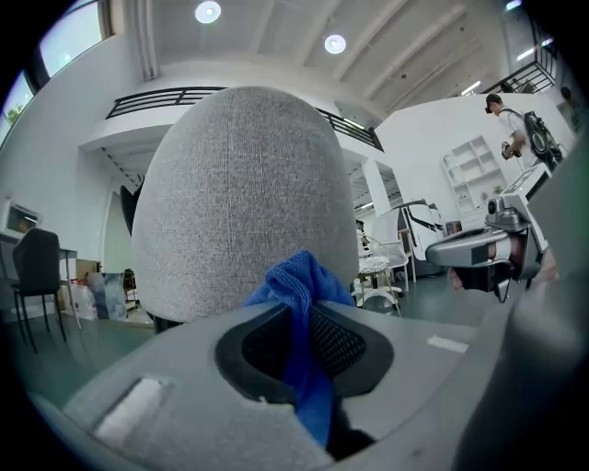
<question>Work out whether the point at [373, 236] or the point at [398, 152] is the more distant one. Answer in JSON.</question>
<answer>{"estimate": "point at [398, 152]"}</answer>
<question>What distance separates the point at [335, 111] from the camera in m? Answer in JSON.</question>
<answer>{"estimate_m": 3.00}</answer>
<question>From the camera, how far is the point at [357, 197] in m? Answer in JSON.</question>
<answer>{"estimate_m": 5.22}</answer>
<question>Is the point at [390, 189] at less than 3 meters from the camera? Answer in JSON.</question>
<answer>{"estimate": false}</answer>
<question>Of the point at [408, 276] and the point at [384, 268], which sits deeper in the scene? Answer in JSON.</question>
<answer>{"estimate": "point at [408, 276]"}</answer>
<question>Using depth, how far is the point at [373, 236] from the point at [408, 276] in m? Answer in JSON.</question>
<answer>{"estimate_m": 0.85}</answer>
